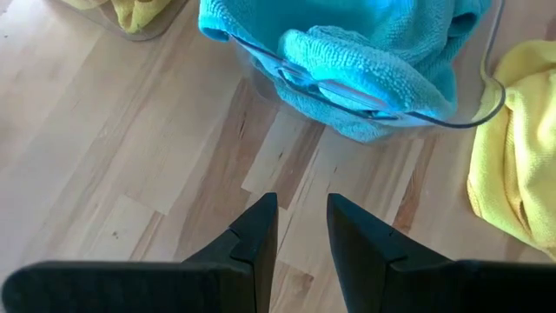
distance from camera to the spot at (480, 203)? Round it. Answer: Roughly 24 cm from the viewpoint.
What's the range from the camera to the spot at (216, 172)? Round it. Answer: It's roughly 24 cm from the lens.
is the camera less than 44 cm away from the spot at (27, 183)
Reply YES or NO. Answer: YES
What's the spatial distance between the spot at (542, 128) and the spot at (275, 136)? Round it. Answer: About 22 cm.
